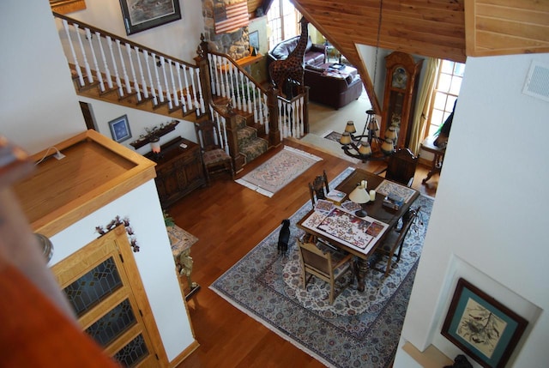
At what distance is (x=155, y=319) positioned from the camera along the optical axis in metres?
4.47

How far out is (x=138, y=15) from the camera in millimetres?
7699

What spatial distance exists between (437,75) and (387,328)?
4.50 metres

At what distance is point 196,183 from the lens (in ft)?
24.8

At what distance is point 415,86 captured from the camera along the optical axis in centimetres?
761

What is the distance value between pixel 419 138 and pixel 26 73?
6.58 m

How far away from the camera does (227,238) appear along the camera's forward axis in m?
6.66

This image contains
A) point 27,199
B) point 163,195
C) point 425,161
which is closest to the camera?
point 27,199

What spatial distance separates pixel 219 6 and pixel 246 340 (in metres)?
6.66

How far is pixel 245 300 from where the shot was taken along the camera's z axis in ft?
18.7

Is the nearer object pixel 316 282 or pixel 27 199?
pixel 27 199

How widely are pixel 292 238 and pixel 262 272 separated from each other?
30.9 inches

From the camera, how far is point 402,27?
5.95 metres

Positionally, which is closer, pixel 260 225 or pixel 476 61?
pixel 476 61

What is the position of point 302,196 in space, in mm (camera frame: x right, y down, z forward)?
(472, 218, 7391)

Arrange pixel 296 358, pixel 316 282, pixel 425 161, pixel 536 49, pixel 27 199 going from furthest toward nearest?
pixel 425 161, pixel 316 282, pixel 296 358, pixel 27 199, pixel 536 49

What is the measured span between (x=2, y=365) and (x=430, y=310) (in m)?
3.77

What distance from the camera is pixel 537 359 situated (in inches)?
117

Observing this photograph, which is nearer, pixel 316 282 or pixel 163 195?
pixel 316 282

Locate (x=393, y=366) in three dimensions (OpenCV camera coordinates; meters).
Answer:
(1.21, 1.86, 4.45)

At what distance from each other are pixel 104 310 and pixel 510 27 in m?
3.71

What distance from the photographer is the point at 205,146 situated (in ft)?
26.2

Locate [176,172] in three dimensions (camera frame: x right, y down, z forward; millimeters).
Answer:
(-1602, -182, 7125)
